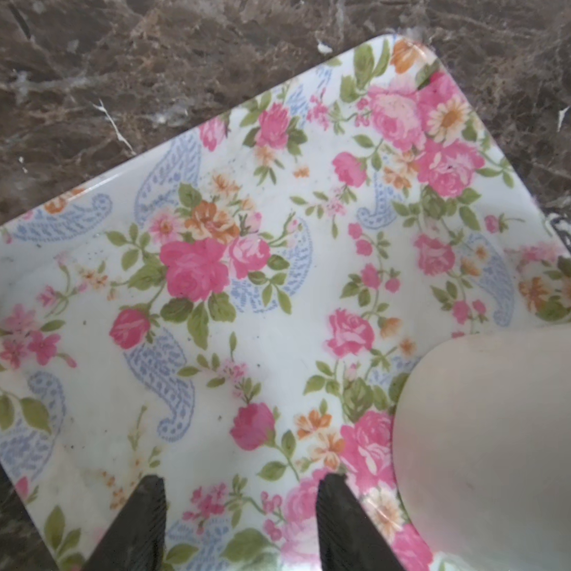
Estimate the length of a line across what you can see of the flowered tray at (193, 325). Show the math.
True size ≈ 21.8 cm
Edges: (36, 524), (568, 256)
Size in pixels = sqrt((568 - 36)^2 + (524 - 256)^2) = 596 px
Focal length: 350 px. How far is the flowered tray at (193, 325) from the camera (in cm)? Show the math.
Distance = focal length * true size / size in pixels = 350 * 21.8 / 596 = 12.8 cm
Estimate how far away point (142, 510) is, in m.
0.079
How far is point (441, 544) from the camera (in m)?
0.113
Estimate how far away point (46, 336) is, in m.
0.119
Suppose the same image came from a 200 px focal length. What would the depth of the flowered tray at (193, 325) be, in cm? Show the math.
Distance = focal length * true size / size in pixels = 200 * 21.8 / 596 = 7.3 cm
